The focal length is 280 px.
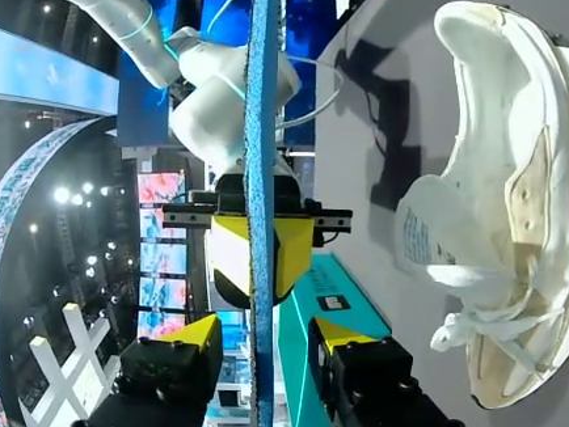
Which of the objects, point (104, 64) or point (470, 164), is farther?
point (104, 64)

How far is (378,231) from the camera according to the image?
471 mm

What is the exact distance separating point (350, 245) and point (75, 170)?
18.229 ft

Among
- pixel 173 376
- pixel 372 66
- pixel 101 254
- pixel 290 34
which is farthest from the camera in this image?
pixel 101 254

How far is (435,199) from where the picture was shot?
0.128 meters

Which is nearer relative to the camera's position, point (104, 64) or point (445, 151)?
point (445, 151)

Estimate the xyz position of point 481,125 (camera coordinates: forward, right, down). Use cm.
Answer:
(14.5, 13.3, -6.0)

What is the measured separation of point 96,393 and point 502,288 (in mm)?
6436

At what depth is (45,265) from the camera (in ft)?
11.416

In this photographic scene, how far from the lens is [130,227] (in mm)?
6420

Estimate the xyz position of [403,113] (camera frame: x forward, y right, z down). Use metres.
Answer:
(0.371, 0.178, -0.151)

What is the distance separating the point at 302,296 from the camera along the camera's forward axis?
0.511 meters

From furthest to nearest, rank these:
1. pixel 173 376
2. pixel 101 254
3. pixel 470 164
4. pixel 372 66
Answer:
pixel 101 254 → pixel 372 66 → pixel 470 164 → pixel 173 376

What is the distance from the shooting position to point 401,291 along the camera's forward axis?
0.380m

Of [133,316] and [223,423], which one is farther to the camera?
[133,316]

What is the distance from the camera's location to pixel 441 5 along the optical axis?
23.0cm

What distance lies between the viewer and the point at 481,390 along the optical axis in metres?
0.135

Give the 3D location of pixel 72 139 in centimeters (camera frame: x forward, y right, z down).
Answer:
(389.4, -388.8, -139.0)

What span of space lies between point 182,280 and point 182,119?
718.6 cm

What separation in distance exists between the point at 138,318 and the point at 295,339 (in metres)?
7.477

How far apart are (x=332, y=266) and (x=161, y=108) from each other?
1990mm

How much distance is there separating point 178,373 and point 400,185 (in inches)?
15.66

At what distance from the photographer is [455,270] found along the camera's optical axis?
8.8cm
